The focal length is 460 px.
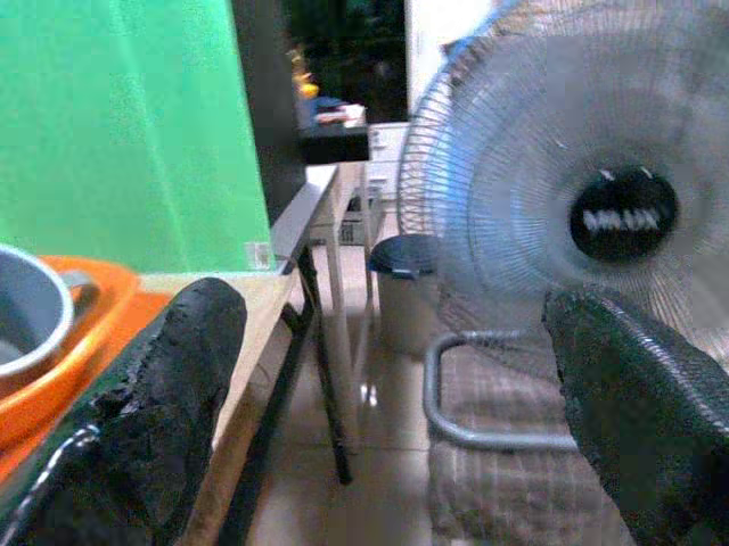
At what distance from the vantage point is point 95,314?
0.265 metres

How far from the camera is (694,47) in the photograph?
363 millimetres

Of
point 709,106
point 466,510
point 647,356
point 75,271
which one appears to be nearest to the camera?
point 647,356

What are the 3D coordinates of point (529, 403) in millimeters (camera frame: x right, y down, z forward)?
(196, 160, 554)

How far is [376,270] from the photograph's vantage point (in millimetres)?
1039

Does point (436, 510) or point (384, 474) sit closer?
point (436, 510)

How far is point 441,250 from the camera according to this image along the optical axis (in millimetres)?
501

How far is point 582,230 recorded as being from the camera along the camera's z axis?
41.3 cm

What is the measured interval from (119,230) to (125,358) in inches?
15.63

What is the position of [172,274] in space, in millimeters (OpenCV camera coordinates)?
(-180, 4, 425)

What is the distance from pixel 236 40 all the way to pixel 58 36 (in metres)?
0.138

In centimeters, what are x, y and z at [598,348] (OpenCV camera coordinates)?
(4.0, 1.3, 7.9)

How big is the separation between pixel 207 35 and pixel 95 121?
0.403ft

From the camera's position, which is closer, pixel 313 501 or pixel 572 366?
pixel 572 366

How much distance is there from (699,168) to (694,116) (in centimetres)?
4.3

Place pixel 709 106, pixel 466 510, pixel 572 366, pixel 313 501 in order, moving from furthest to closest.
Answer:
pixel 313 501, pixel 466 510, pixel 709 106, pixel 572 366

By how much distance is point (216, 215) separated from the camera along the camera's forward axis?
15.41 inches

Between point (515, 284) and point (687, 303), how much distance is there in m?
0.157

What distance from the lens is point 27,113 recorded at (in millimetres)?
376

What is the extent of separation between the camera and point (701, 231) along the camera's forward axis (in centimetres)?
39.7

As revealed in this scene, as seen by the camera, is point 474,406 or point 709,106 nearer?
point 709,106

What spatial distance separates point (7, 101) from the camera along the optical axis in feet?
1.228

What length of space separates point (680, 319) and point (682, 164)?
0.156 m
